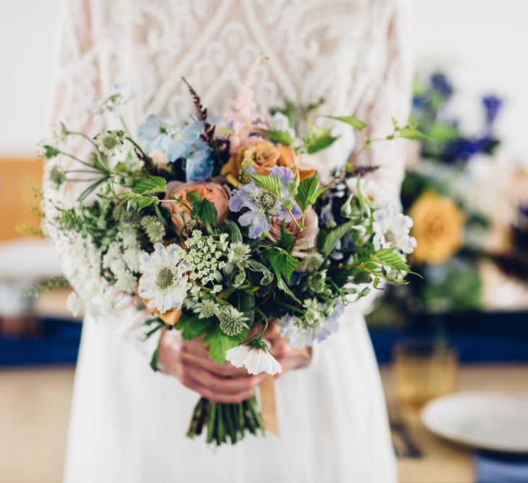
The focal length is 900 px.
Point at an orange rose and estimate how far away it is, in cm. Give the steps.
Pixel: (259, 158)
Opposite edges: (221, 168), (294, 151)
Size in pixels = √((294 − 221)² + (168 − 151)²) = 75 px
Real size ≈ 6.3 cm
Distance = focal length × real size / size in pixels = 900 × 6.3 / 75 = 75.6 cm
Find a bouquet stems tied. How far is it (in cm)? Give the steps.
Pixel: (225, 421)
Opposite edges: (189, 424), (261, 418)
Size in pixels = √((261 − 189)² + (424 − 418)²) = 72 px
Real size ≈ 7.2 cm
Distance = focal length × real size / size in pixels = 900 × 7.2 / 72 = 90.0 cm
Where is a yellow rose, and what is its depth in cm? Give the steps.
Pixel: (436, 228)
Opposite edges: (435, 193), (437, 263)
Size in pixels = √((437 − 435)² + (263 − 193)²) = 70 px
Real size ≈ 9.9 cm
Distance = focal length × real size / size in pixels = 900 × 9.9 / 70 = 127.3 cm
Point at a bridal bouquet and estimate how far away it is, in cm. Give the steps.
Pixel: (224, 232)
Opposite edges: (47, 180), (403, 273)
Size in pixels = √((403 − 47)² + (273 − 180)²) = 368 px
Real size ≈ 31.4 cm
Distance = focal length × real size / size in pixels = 900 × 31.4 / 368 = 76.8 cm
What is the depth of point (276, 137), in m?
0.799
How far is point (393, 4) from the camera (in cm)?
97.3
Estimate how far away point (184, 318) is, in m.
0.781
